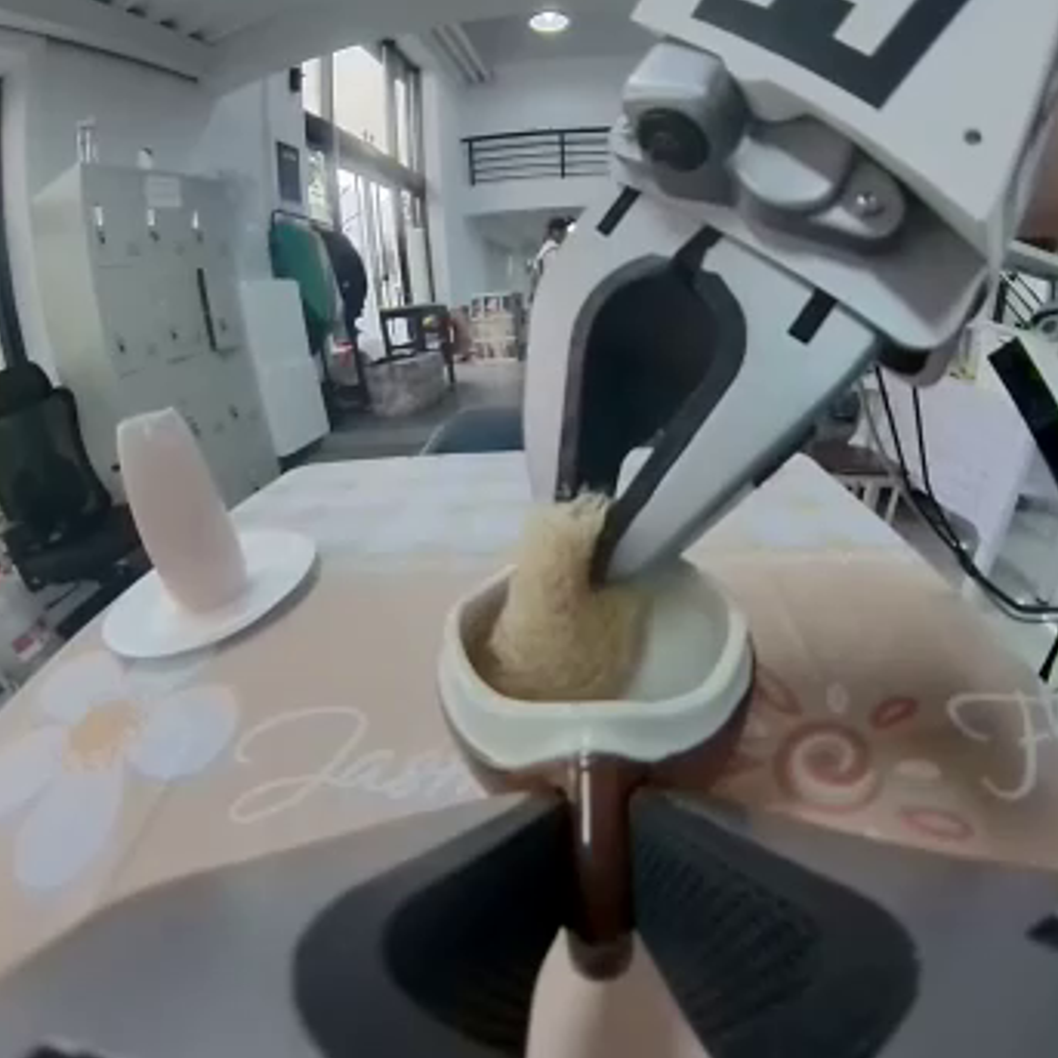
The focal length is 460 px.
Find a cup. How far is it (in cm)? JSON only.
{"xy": [189, 535], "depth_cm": 23.2}
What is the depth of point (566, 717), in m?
0.11
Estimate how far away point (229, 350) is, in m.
1.81
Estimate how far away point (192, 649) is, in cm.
21.1
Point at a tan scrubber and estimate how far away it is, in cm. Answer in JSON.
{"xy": [566, 640], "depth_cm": 13.5}
